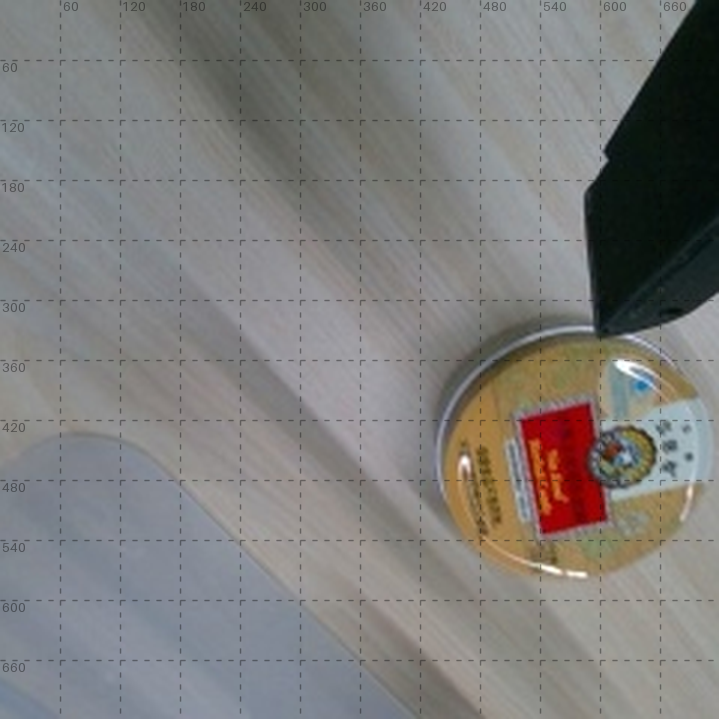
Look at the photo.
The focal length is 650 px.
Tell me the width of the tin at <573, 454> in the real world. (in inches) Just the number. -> 2.8
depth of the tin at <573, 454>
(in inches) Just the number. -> 6.5
